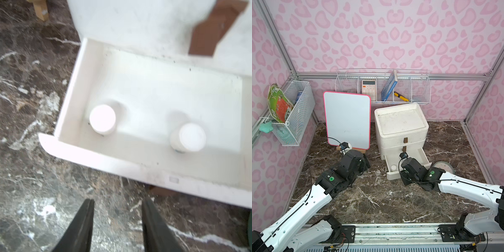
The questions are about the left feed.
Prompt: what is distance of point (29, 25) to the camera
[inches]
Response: Roughly 9.6 in.

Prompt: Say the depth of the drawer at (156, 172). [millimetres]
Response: Roughly 134 mm.

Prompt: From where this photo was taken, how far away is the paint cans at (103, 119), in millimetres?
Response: I'd estimate 174 mm.

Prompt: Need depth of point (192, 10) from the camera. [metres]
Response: Depth: 0.108 m.

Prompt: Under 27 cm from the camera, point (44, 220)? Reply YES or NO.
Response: YES

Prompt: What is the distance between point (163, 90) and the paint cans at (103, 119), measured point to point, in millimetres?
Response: Just about 110 mm.

